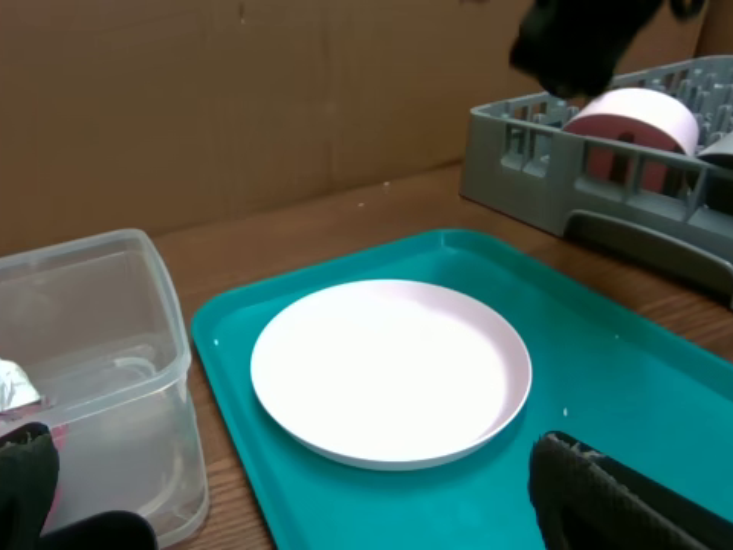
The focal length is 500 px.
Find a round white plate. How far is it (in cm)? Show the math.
Position in the image: (391, 367)
Endpoints: (252, 375), (530, 375)
Size in pixels = 530 - 252 = 278 px
Actual size ≈ 18.1 cm
Depth = focal length × actual size / size in pixels = 500 × 18.1 / 278 = 32.6 cm
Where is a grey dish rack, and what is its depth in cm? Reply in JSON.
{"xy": [700, 228], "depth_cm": 38.9}
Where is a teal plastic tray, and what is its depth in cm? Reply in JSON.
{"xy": [636, 390], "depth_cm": 31.7}
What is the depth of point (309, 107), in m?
0.606
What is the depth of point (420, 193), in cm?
64.8
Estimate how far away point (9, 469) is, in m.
0.080
